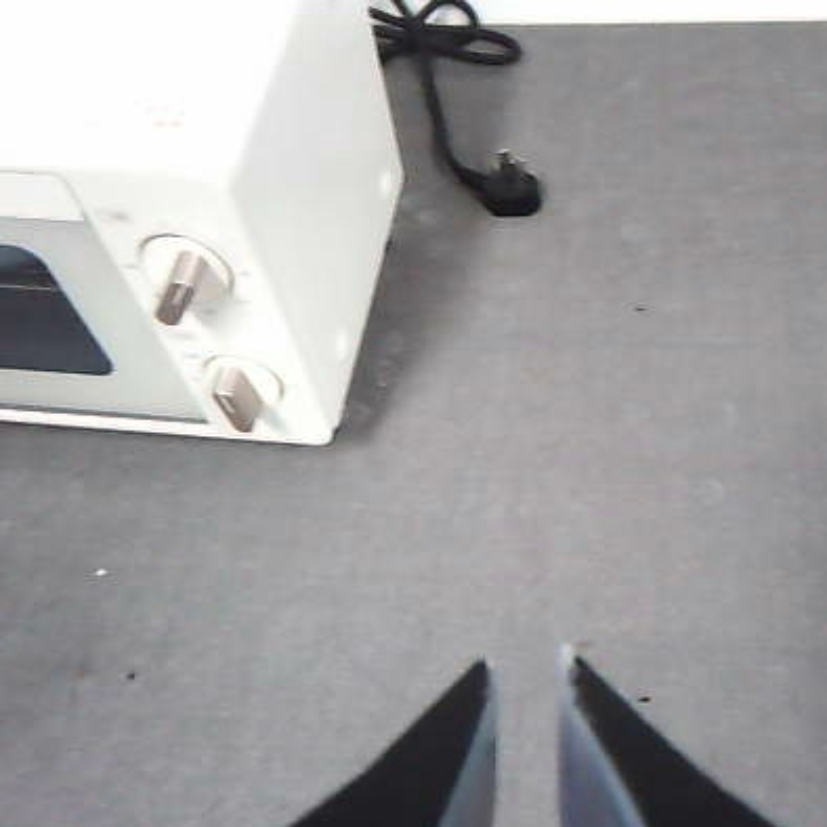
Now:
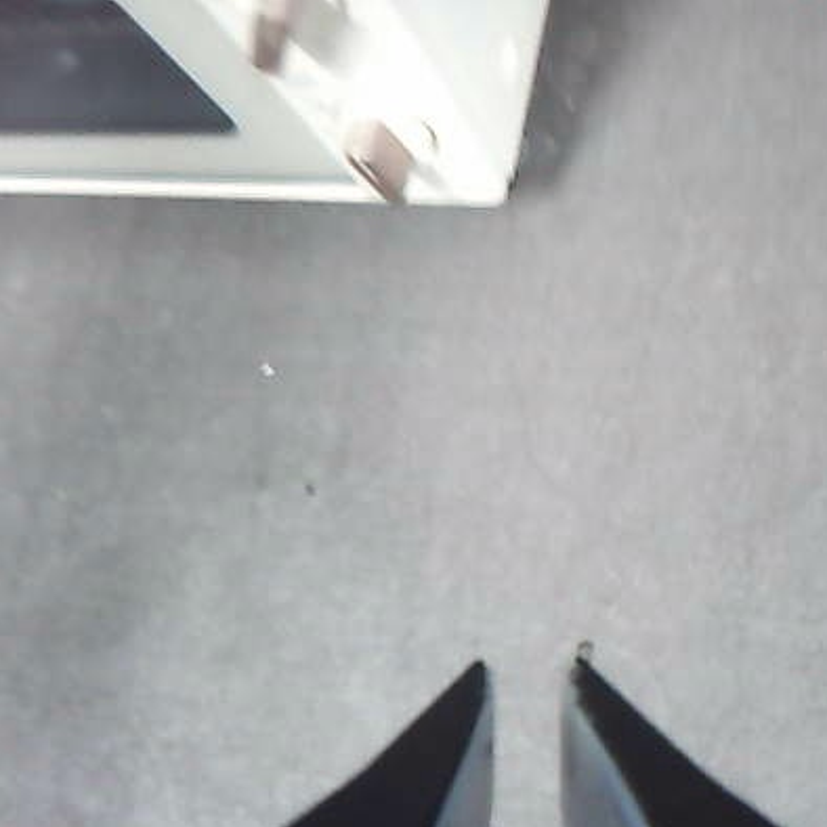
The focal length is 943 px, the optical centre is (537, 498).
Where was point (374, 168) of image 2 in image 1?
[233, 403]
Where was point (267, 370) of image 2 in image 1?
[100, 573]
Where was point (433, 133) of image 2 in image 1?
[281, 385]
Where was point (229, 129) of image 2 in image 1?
[108, 371]
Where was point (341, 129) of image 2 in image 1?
[207, 375]
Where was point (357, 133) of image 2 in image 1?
[223, 376]
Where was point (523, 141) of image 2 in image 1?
[345, 403]
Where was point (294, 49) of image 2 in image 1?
[188, 310]
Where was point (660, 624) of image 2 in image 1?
hidden
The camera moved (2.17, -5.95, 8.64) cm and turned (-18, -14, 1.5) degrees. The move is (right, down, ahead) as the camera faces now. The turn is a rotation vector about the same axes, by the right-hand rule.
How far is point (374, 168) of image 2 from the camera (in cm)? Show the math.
In image 1: (233, 403)
Lens distortion: small
Without the rotation = (233, 403) rotated by (18, 14, -1.5) degrees = (454, 100)
Shift in x = 454 - 374 = 80 px
Pixels from centre = 454 - 537 = -83 px
Depth = (focal length * move right - pixels from centre * move ahead) / shift = (943 * 2.17 - (-83) * 8.64) / 80 = (2046.31 - (-717.12)) / 80 = 2763.43 / 80 = 34.5 cm
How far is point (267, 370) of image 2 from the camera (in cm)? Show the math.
In image 1: (100, 573)
Lens distortion: small
Without the rotation = (100, 573) rotated by (18, 14, -1.5) degrees = (349, 285)
Shift in y = 285 - 370 = -85 px
Pixels from centre = 285 - 498 = -213 px
Depth = (focal length * move down - pixels from centre * move ahead) / shift = (943 * (-5.95) - (-213) * 8.64) / (-85) = (-5610.85 - (-1840.32)) / (-85) = -3770.53 / (-85) = 44.4 cm
